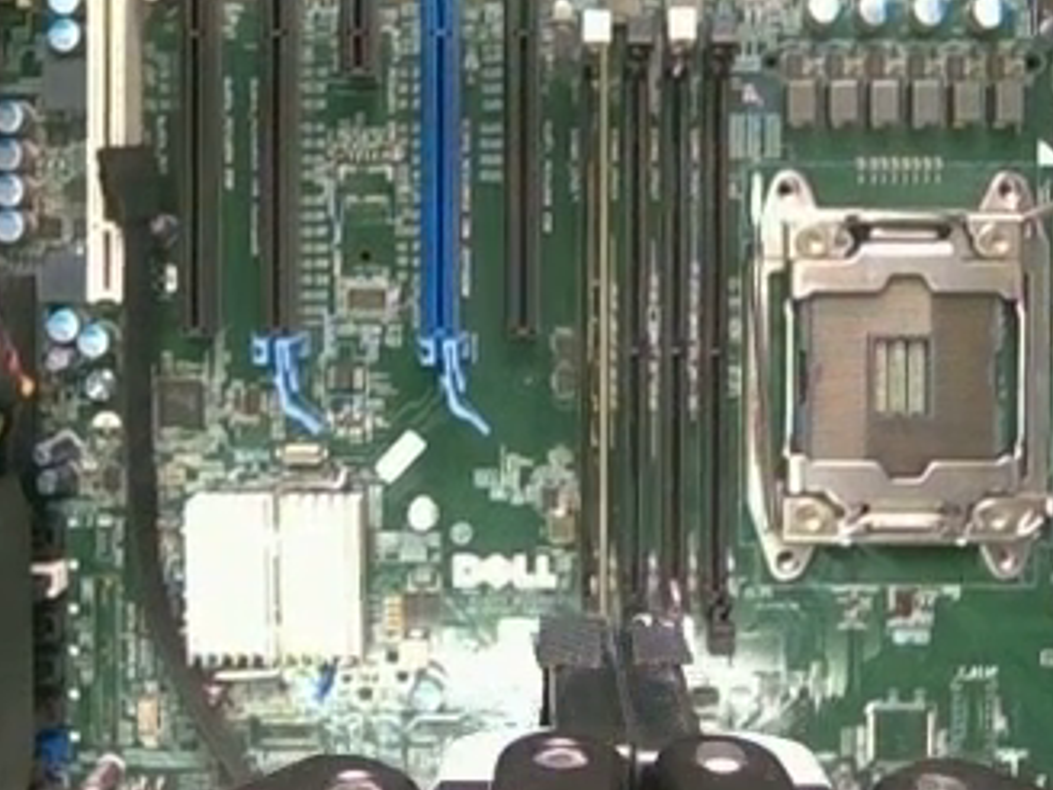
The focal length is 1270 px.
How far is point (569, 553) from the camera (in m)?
0.327
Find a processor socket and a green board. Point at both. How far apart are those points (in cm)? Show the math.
Processor socket: pixel (897, 342), depth ≈ 32.3 cm
Green board: pixel (897, 656), depth ≈ 32.7 cm
Difference across the image ≈ 8.2 cm
Depth difference = 32.7 − 32.3 = 0.4 cm
Straight-line distance = √(difference across the image² + depth difference²) = √(8.2² + 0.4²) = 8.2 cm
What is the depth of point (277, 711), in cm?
32.7
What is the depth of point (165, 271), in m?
0.327
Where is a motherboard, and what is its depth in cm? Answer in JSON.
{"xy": [698, 229], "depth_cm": 32.5}
